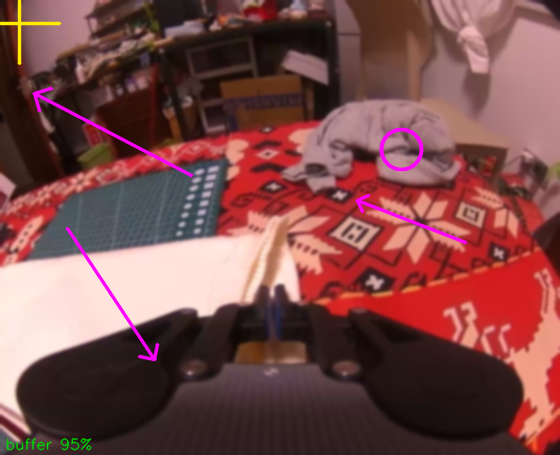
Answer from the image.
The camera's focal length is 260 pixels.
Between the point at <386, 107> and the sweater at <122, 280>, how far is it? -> About 13.9 inches
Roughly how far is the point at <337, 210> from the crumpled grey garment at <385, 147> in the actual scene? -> About 4.1 inches
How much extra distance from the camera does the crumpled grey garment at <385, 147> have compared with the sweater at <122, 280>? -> About 3.2 inches
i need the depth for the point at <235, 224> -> About 9.4 inches
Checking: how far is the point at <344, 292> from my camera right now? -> About 6.5 inches
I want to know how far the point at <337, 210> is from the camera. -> About 9.2 inches
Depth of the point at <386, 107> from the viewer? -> About 11.4 inches
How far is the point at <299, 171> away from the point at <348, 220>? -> About 3.1 inches
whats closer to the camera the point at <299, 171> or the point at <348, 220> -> The point at <348, 220>
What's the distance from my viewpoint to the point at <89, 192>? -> About 13.7 inches
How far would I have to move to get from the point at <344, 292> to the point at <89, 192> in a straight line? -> About 15.9 inches
